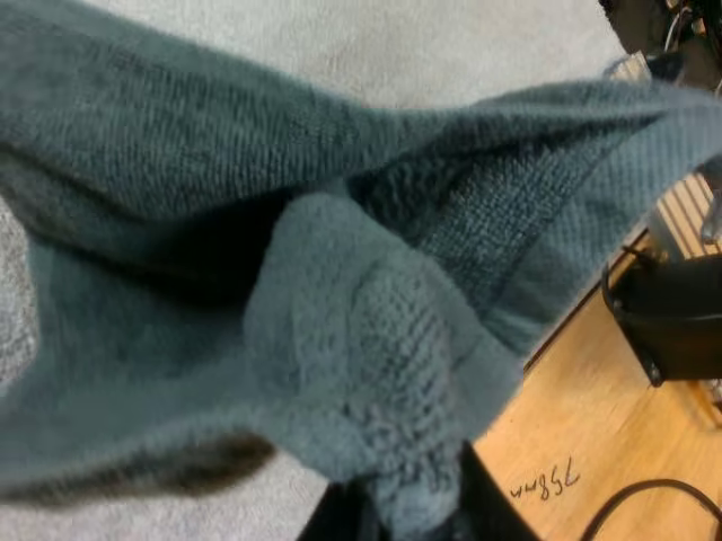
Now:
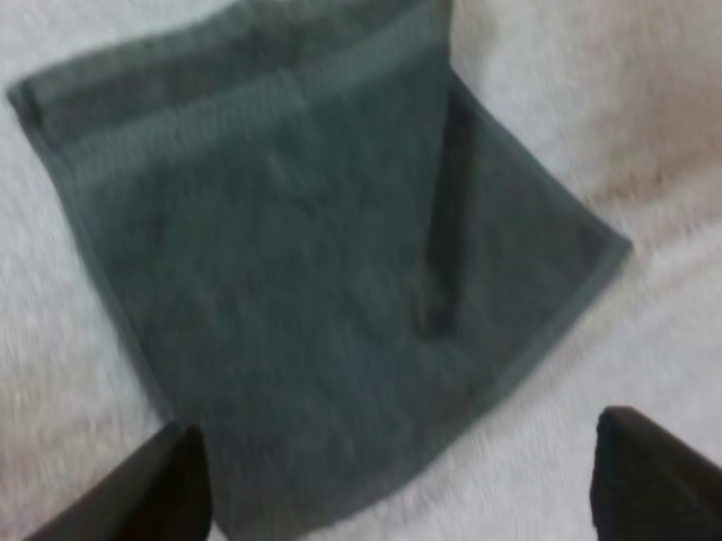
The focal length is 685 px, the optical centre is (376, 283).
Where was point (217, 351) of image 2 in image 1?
out of view
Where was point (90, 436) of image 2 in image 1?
out of view
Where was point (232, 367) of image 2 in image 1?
out of view
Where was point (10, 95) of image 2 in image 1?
out of view
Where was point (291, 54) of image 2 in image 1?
out of view
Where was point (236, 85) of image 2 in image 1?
out of view
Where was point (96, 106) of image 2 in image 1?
out of view
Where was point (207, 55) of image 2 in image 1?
out of view
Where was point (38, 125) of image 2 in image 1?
out of view
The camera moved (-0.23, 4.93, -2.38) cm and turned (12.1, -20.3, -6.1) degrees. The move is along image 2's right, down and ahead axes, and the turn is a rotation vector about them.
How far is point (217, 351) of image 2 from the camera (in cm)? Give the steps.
Match in image 1: out of view, so can't triangulate
Estimated depth ≈ 35.6 cm
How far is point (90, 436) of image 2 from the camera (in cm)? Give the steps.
Match in image 1: out of view, so can't triangulate
Estimated depth ≈ 33.1 cm
